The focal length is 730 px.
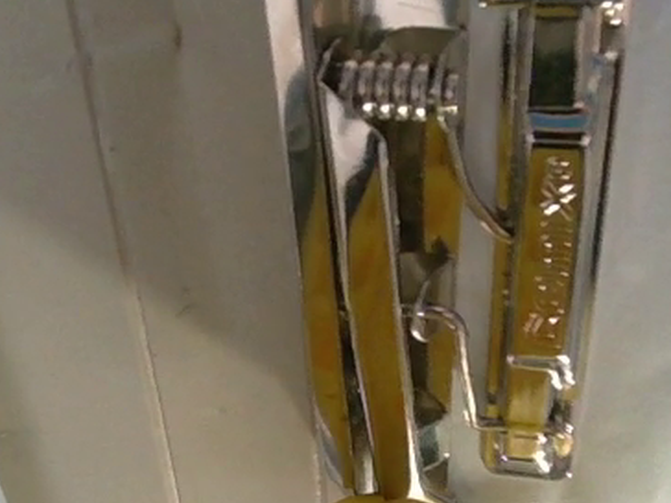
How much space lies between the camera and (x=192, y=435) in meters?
0.094

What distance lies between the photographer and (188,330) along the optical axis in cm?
8.6

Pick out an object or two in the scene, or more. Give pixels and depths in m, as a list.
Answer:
- clip (546, 201): 0.073 m

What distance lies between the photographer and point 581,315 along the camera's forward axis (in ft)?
0.263

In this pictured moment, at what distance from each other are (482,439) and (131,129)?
55 mm

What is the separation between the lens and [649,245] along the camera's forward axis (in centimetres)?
7.7

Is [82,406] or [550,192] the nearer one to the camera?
[550,192]

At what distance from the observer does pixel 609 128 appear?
7.1 cm

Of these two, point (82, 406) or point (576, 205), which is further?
point (82, 406)

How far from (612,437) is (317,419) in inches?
1.47

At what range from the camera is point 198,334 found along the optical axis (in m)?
0.086

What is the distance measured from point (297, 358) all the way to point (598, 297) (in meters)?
0.036

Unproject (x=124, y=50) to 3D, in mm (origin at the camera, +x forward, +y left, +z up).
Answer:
(73, 20, 20)

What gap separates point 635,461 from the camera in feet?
0.294

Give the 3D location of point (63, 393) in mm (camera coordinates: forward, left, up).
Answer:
(93, 34, -18)

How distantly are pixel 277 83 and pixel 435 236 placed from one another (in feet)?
0.075

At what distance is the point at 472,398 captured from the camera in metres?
0.086
